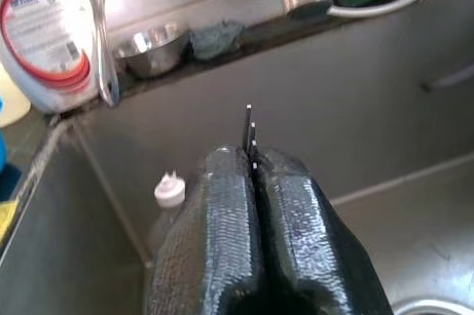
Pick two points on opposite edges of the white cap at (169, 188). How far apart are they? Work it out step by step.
Physical size ≈ 3.1 cm
Opposite edges: (169, 173), (169, 207)
Size in the image = 207 - 173 = 34 px
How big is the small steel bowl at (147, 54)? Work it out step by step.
Physical size ≈ 7.2 cm
Opposite edges: (122, 63), (188, 41)
Size in the image = √((188 - 122)² + (63 - 41)²) = 70 px
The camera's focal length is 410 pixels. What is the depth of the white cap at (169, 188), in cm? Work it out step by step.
Distance = focal length · physical size / size in the image = 410 · 3.1 / 34 = 37.4 cm
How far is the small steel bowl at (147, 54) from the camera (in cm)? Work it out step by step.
Distance = focal length · physical size / size in the image = 410 · 7.2 / 70 = 42.2 cm
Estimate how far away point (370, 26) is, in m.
0.418
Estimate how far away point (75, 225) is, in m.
0.353
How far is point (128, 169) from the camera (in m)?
0.453
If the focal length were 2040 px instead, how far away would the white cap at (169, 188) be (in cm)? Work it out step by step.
Distance = focal length · physical size / size in the image = 2040 · 3.1 / 34 = 186.0 cm
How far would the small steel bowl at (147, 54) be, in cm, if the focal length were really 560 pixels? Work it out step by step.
Distance = focal length · physical size / size in the image = 560 · 7.2 / 70 = 57.6 cm
